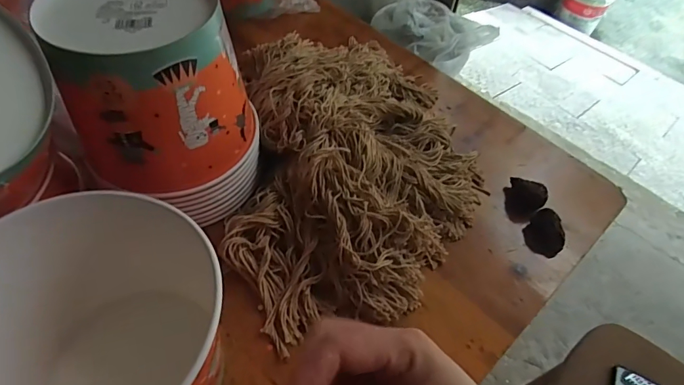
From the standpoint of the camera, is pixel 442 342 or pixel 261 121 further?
pixel 261 121

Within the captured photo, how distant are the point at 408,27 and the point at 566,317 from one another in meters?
0.861

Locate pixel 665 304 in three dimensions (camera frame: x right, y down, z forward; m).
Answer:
(0.888, 0.307, 1.149)

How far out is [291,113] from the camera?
1.404ft

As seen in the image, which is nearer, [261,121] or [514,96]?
[261,121]

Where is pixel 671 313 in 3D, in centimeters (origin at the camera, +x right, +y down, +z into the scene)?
(89.5, 32.9, 113.9)

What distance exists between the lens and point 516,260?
421 millimetres

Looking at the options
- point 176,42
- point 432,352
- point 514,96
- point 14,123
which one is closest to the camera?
point 432,352

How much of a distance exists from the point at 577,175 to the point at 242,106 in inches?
15.20

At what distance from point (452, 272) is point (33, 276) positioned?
339 mm

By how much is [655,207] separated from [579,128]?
19.18 inches

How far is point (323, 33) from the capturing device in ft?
2.053

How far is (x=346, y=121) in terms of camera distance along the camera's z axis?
43.3cm

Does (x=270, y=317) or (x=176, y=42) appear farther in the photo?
(x=270, y=317)

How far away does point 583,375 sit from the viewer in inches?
24.13

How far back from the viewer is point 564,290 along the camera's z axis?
112.8cm

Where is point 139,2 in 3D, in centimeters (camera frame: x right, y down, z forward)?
(-15.7, -14.7, 32.6)

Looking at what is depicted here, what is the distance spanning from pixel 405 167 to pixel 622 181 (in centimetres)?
127.2

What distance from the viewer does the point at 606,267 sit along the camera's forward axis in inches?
46.73

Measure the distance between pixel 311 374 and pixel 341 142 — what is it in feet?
0.862

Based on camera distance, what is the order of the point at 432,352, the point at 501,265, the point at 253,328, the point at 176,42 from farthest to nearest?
the point at 501,265 → the point at 253,328 → the point at 176,42 → the point at 432,352

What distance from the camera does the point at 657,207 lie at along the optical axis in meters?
1.308

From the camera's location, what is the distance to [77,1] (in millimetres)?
312
